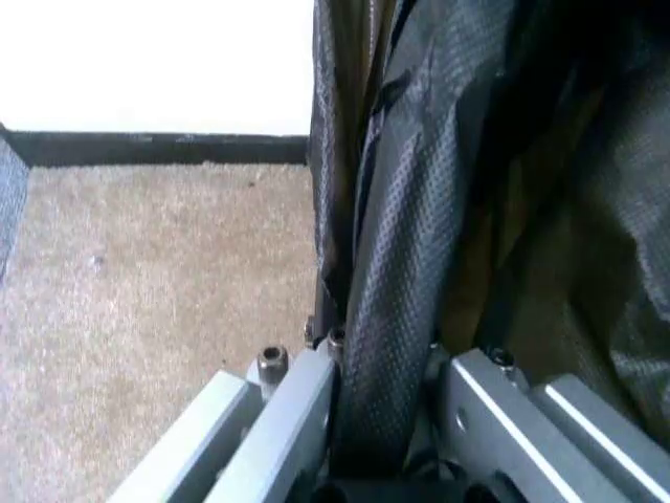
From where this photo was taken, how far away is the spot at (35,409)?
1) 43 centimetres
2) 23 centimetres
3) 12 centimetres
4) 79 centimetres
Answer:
1
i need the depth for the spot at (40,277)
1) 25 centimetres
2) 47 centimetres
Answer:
2
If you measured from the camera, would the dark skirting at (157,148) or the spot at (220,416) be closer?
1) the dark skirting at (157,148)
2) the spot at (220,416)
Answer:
2
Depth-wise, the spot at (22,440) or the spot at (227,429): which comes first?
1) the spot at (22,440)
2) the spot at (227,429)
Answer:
2
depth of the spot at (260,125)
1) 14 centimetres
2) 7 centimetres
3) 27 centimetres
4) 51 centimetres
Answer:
4
